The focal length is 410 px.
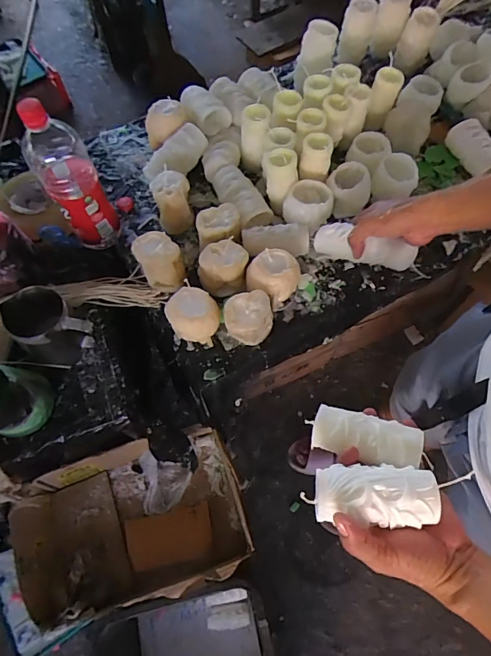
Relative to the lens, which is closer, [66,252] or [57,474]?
[66,252]

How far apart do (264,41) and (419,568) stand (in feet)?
7.625

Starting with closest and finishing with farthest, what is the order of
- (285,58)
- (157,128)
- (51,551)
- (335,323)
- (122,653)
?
(335,323), (157,128), (122,653), (51,551), (285,58)

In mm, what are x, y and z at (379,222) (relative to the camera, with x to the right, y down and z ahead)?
(185, -144, 568)

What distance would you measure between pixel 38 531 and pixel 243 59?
2.309 meters

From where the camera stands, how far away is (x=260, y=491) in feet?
4.063

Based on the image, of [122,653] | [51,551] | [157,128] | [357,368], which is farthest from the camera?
[357,368]

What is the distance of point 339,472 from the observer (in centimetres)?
39.6

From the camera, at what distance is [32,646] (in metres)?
1.051

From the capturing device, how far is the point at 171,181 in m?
0.712

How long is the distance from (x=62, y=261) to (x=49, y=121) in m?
0.238

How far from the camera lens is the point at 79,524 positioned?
3.475 feet

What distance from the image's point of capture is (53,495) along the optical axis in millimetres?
1087

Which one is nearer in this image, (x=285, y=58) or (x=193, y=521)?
(x=193, y=521)

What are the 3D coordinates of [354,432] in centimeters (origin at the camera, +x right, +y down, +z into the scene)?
(11.3, 10.9, 43.0)

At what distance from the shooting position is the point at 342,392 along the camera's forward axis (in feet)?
4.513

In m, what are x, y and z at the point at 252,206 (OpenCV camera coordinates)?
(0.013, -0.205, 0.698)

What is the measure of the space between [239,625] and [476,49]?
1432 mm

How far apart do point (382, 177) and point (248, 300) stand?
0.352 metres

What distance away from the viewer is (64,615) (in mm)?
890

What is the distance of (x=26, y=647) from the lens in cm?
104.7

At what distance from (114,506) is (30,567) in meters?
0.219

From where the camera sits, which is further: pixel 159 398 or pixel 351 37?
pixel 159 398
